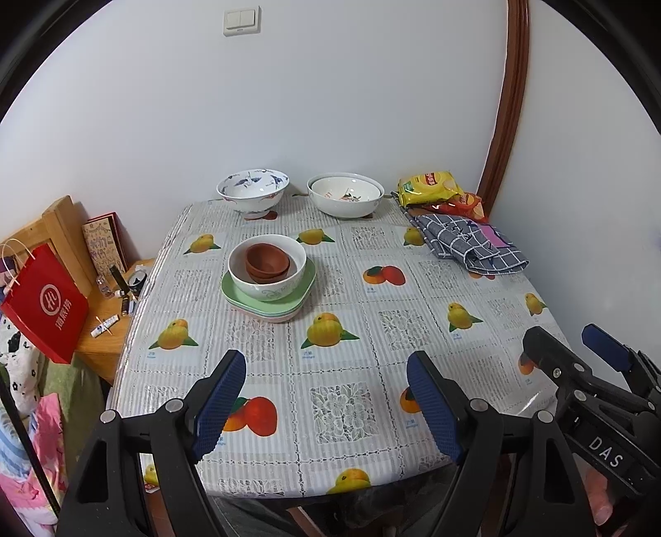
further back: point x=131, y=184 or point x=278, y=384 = Point x=131, y=184.
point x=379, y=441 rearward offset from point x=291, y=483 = 42 mm.
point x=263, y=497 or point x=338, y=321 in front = Point x=263, y=497.
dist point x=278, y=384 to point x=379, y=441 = 152 mm.
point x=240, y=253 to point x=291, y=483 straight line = 346 mm.
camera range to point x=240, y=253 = 400 mm.
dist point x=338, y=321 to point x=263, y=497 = 283 mm.
